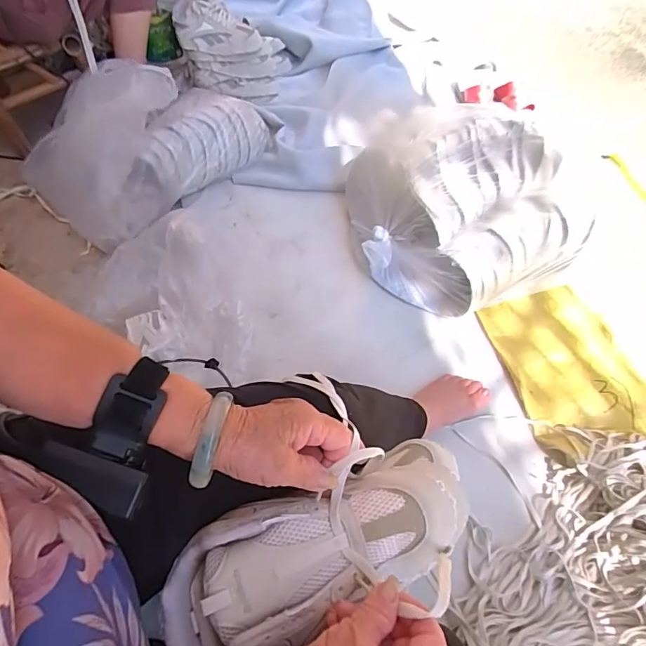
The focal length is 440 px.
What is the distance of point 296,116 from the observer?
115.2 centimetres

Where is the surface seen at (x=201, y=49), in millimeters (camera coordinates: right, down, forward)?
(-319, -716, 1144)

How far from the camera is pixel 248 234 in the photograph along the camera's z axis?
1.00m

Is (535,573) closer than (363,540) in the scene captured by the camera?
No

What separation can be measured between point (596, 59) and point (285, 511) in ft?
5.89

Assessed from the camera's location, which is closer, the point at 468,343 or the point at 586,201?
the point at 468,343

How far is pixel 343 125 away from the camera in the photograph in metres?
1.14

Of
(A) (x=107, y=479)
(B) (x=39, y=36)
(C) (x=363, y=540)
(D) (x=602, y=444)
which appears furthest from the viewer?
(B) (x=39, y=36)

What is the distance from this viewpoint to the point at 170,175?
3.260 ft

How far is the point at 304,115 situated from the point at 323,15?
554 millimetres

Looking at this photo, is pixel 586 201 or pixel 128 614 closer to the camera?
pixel 128 614

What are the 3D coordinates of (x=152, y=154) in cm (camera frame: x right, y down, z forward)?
(-36.6, -36.1, 93.8)

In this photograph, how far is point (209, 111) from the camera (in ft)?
3.25

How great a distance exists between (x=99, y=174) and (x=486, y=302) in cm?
81.2

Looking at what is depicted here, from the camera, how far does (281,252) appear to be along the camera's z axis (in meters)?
0.97

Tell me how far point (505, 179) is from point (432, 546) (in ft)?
2.21

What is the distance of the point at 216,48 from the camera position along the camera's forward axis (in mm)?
1145

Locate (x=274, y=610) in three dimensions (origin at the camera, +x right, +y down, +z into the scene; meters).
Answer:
(-0.035, 0.203, 0.309)

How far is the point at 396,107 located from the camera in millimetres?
1246

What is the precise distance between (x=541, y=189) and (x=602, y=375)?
36.4 cm

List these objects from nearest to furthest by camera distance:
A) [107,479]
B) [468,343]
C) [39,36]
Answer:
[107,479] → [468,343] → [39,36]

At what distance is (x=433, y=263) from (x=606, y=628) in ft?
1.96

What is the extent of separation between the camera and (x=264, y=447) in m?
0.29
